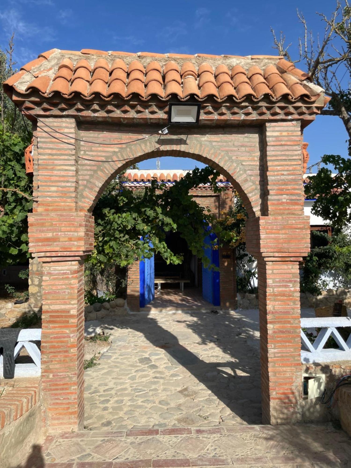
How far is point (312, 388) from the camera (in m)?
3.77
